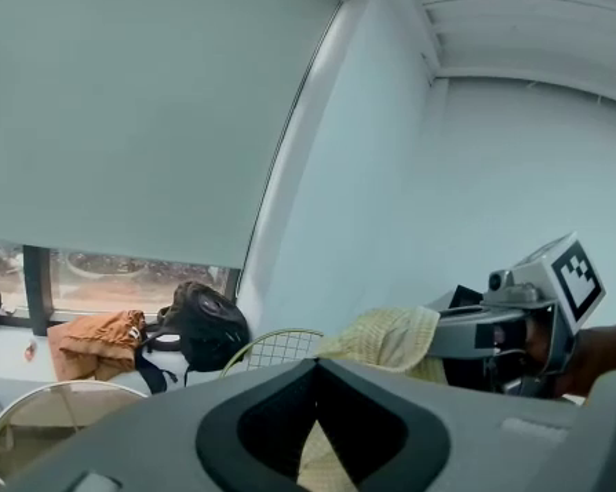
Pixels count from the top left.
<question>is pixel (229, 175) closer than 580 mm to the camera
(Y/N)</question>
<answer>N</answer>
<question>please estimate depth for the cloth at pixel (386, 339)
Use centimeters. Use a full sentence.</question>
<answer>In this image, the depth of the cloth at pixel (386, 339) is roughly 14.0 cm.</answer>
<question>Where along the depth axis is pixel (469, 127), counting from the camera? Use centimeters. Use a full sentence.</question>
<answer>In this image, the depth of pixel (469, 127) is roughly 129.1 cm.</answer>
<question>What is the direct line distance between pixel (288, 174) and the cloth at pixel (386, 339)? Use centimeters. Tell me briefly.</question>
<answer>Straight-line distance, pixel (288, 174) to the cloth at pixel (386, 339): 88.3 cm.</answer>
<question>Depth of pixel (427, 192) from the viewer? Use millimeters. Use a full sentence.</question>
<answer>Pixel (427, 192) appears at a camera distance of 1477 mm.</answer>
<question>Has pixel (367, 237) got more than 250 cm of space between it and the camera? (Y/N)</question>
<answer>N</answer>
